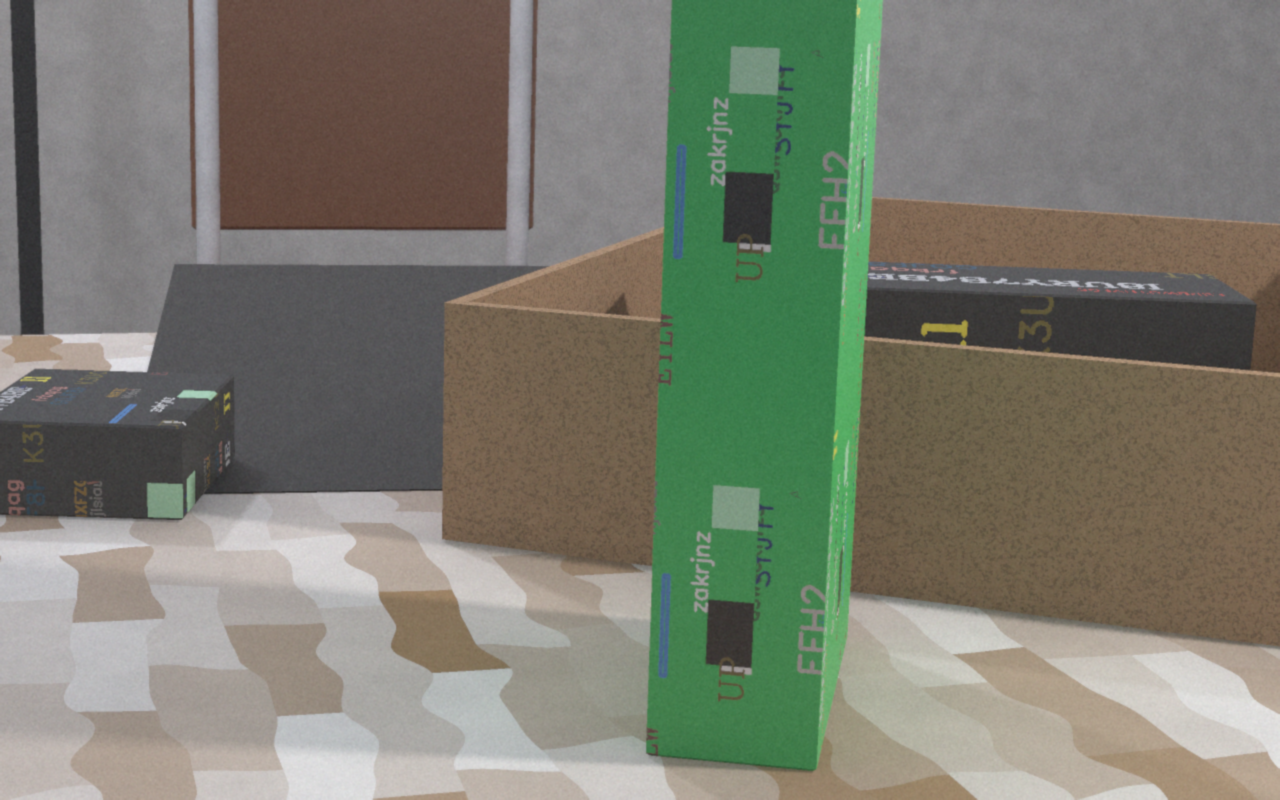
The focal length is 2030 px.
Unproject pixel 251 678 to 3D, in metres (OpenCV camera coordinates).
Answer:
(-0.098, 0.070, 0.509)

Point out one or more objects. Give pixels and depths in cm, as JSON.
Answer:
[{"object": "box", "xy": [113, 442], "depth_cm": 64.1}]

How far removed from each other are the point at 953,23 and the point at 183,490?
4134 mm

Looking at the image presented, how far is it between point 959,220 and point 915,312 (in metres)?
0.27

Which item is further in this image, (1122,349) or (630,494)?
(1122,349)

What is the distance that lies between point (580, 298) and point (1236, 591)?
26.0 cm

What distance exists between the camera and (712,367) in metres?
0.45

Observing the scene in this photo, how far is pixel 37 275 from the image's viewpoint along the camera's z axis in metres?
2.93

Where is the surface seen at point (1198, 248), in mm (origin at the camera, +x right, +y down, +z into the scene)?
(250, -68, 908)

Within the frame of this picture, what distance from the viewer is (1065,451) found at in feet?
1.86

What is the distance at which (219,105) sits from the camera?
2433 mm

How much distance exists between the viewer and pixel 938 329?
686 mm

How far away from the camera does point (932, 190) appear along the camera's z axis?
466.6cm

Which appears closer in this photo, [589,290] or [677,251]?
[677,251]

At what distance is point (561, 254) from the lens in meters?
4.50

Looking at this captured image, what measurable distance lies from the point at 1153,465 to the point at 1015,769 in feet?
0.42

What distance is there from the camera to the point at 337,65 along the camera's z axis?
2.46 meters

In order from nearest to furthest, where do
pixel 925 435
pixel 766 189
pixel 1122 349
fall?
1. pixel 766 189
2. pixel 925 435
3. pixel 1122 349
